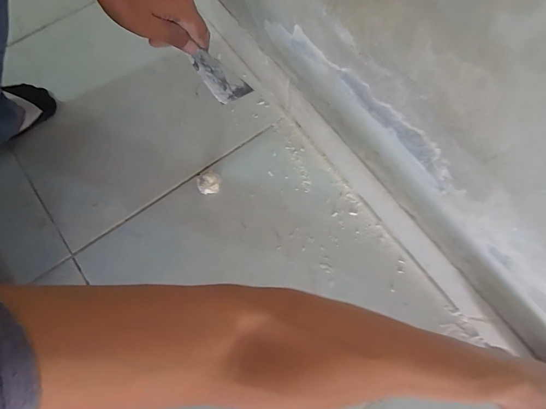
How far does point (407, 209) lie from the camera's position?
16.96 inches

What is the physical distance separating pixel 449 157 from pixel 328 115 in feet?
0.595

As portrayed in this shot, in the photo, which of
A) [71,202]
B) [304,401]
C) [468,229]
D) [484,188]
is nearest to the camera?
[304,401]

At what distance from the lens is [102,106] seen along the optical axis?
569mm

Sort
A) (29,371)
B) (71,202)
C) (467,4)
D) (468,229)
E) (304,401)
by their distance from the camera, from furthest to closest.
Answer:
(71,202) > (468,229) > (304,401) > (467,4) > (29,371)

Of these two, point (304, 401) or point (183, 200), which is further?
point (183, 200)

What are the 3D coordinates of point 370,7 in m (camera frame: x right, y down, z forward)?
(0.079, -0.161, 0.283)

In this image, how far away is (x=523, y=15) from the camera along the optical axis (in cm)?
19.4

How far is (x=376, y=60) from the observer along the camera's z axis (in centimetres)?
31.8

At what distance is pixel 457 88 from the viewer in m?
0.258

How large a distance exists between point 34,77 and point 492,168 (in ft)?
2.220

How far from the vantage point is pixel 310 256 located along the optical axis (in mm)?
506

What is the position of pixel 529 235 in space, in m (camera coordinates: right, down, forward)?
(0.211, 0.025, 0.285)

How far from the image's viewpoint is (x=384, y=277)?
0.497 metres

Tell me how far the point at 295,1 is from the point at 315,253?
1.052 feet

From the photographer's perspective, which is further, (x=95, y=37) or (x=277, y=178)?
(x=95, y=37)

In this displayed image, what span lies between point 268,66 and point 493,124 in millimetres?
351

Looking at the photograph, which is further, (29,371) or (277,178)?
(277,178)

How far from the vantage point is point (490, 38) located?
8.53 inches

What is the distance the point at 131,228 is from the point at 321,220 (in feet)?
0.921

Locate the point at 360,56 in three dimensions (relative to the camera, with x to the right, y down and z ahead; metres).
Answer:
(0.084, -0.142, 0.333)

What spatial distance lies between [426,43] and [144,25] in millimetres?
246

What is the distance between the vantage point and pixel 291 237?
51.4 cm
